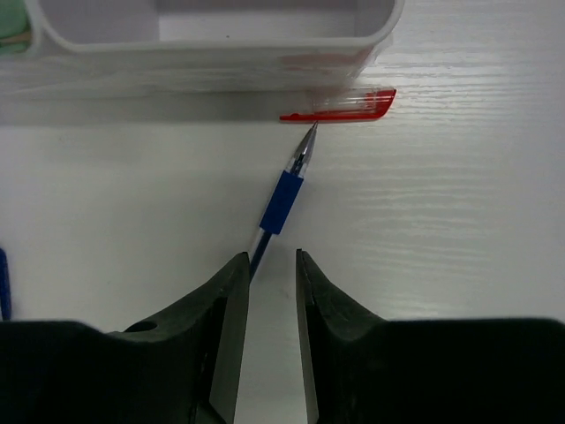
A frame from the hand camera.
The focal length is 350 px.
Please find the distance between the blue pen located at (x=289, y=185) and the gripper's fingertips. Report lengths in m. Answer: 0.036 metres
